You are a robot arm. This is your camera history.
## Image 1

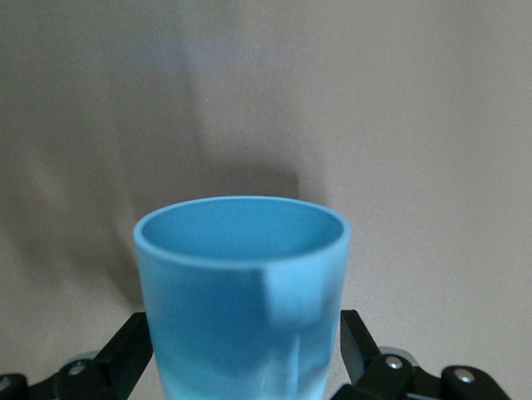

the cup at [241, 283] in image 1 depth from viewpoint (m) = 0.102
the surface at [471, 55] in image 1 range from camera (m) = 0.170
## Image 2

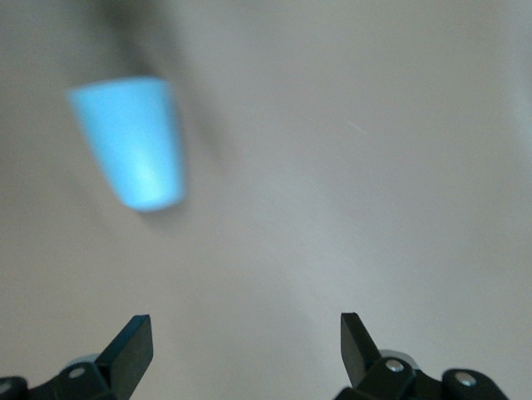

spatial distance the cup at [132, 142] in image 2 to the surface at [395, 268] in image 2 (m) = 0.321
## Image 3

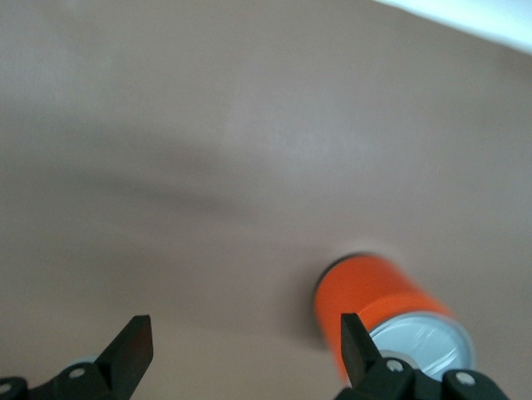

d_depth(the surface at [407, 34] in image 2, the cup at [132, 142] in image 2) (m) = 0.076
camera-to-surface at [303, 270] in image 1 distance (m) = 0.112
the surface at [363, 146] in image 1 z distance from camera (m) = 0.166
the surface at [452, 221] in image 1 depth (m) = 0.179
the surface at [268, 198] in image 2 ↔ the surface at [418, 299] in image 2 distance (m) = 0.233
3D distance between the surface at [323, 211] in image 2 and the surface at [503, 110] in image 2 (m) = 0.234
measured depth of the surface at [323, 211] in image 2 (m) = 0.363
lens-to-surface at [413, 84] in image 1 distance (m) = 0.166
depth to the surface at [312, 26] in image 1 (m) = 0.157
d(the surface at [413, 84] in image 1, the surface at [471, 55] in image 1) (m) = 0.037
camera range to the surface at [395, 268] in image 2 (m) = 0.389
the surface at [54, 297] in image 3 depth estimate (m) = 0.598
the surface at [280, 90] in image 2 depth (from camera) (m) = 0.330
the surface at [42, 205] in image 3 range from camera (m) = 0.565
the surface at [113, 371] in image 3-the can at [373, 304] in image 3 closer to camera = surface at [113, 371] in image 3
